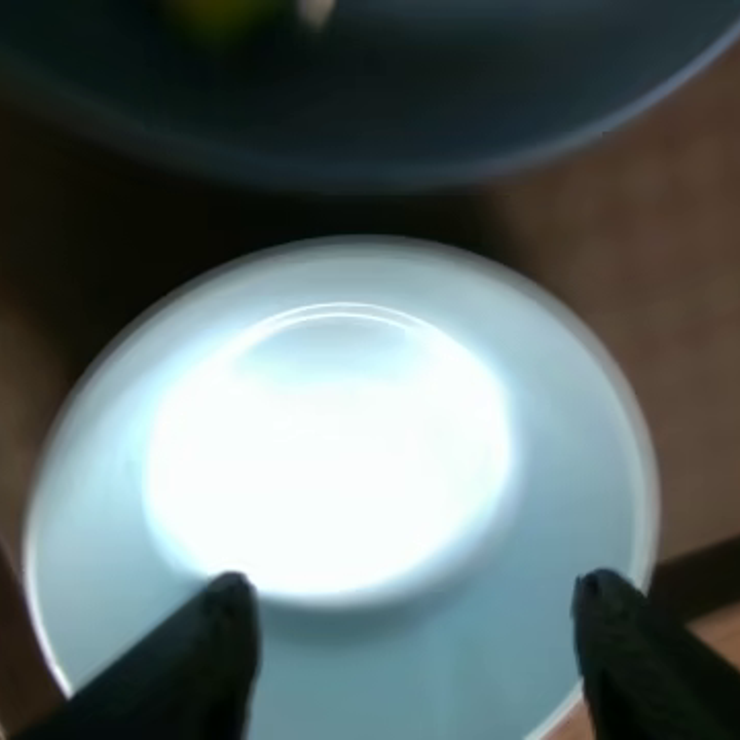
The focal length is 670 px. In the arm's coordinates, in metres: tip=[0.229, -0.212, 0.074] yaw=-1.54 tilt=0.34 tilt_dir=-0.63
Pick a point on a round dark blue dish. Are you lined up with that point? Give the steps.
Round dark blue dish: at (438, 91)
Spot straight below the gripper: (345, 458)
Gap right in the image ≈ 0.021 m
Gap up in the image ≈ 0.083 m
Image right, in the arm's axes = (cos(yaw), sin(yaw)) = (cos(-1.54), sin(-1.54)) = (0.031, -1.000)
Image up, in the arm's axes = (-sin(yaw), cos(yaw)) = (1.000, 0.031)
Move = gap right * image right + gap up * image up = 0.021 * (0.031, -1.000) + 0.083 * (1.000, 0.031) = (0.084, -0.018) m
Goal = tip + move = (0.229, -0.212) + (0.084, -0.018) = (0.313, -0.230) m
Distance to move = sqrt(0.084^2 + (-0.018)^2) = 0.086 m
Lined up (within 0.02 m)? 0.086 >= 0.02, so no
